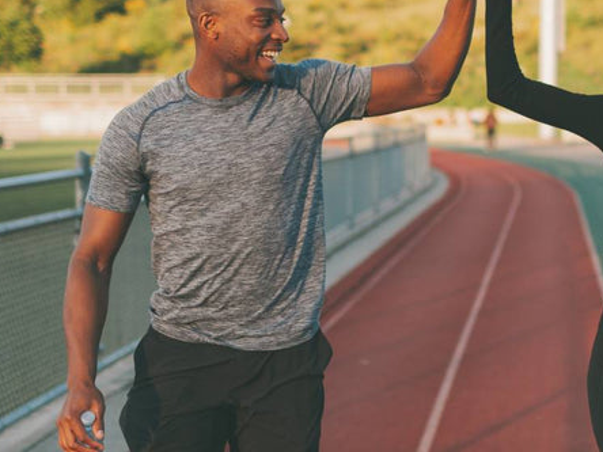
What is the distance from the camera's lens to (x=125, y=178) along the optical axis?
126 inches

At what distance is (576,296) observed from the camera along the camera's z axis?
1281 centimetres

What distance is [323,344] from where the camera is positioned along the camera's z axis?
3.44 meters

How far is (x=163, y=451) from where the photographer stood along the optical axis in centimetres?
324

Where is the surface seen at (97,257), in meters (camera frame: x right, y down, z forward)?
(-0.53, 0.08, 3.25)

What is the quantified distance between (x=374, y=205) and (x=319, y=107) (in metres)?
16.9

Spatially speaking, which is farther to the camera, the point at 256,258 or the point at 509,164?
the point at 509,164

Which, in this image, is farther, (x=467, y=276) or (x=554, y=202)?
(x=554, y=202)

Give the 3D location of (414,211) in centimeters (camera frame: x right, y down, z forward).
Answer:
(213, -28, 2276)

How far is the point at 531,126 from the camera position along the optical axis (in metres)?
62.3

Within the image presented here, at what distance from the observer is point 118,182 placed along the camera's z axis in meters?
3.20

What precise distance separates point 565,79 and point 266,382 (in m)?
71.8

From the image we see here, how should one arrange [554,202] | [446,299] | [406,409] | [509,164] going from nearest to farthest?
[406,409] < [446,299] < [554,202] < [509,164]

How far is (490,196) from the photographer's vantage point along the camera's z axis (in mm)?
26598

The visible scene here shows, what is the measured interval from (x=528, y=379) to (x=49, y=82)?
57957 mm

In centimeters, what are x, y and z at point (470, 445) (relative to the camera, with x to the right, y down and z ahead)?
(100, 131, 712)

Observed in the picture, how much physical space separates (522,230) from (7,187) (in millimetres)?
13478

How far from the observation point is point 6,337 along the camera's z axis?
939cm

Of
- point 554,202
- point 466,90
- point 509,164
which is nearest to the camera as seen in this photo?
point 554,202

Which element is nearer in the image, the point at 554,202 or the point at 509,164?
the point at 554,202

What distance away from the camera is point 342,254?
53.2ft

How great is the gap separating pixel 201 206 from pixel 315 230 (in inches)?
14.1

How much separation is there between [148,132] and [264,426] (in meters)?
0.84
